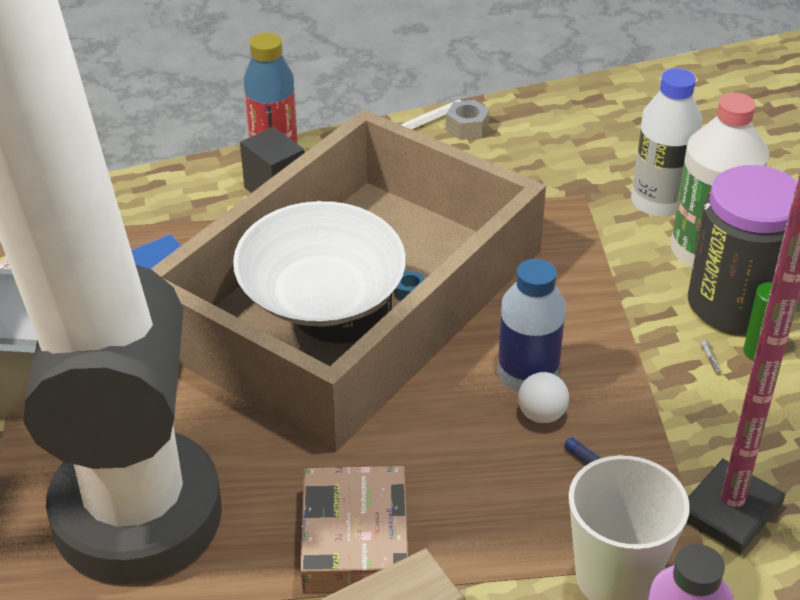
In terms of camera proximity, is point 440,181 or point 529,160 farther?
point 529,160

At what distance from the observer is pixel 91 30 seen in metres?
2.735

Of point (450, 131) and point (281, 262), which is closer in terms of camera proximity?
point (281, 262)

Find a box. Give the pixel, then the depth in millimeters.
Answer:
(351, 525), 968 millimeters

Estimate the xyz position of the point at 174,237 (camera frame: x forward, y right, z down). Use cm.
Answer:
(125.0, -20.7, -5.7)

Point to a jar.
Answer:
(738, 243)

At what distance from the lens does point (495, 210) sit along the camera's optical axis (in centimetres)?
122.1

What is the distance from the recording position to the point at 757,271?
110.2 centimetres

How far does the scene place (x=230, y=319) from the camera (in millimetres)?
1057

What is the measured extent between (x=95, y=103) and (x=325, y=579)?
1767 millimetres

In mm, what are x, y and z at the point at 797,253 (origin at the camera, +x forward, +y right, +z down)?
(833, 243, -28)

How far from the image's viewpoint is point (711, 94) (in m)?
1.427

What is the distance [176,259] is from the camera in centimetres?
111.1

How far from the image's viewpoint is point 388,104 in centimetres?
253.8

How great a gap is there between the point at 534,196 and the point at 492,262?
0.071 m

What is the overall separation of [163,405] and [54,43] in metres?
0.246

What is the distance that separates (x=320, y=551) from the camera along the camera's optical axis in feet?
3.120

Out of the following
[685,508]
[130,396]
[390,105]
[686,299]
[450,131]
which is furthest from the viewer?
[390,105]

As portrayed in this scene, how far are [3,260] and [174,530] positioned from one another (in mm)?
389
